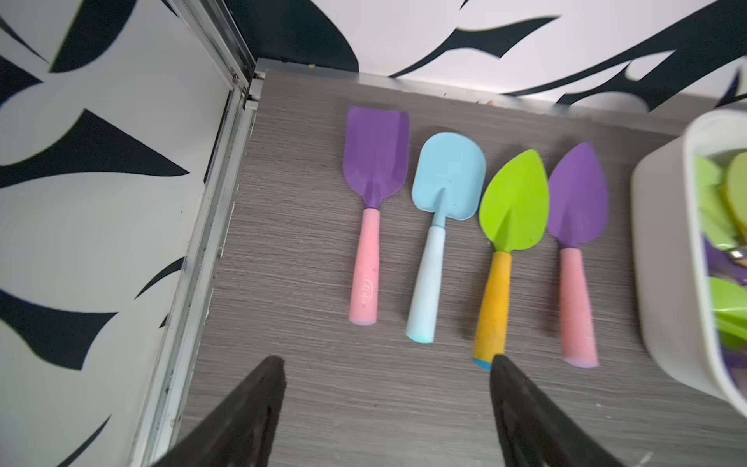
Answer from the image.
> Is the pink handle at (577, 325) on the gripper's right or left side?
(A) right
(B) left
(A) right
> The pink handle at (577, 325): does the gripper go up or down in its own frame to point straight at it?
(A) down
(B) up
(A) down
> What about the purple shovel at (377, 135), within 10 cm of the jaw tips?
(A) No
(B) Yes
(A) No
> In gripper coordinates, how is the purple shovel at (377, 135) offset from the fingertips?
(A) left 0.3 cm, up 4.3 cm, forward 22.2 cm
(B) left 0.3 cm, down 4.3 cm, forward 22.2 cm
(A) left 0.3 cm, up 4.3 cm, forward 22.2 cm
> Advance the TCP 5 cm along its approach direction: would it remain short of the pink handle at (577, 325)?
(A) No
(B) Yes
(B) Yes
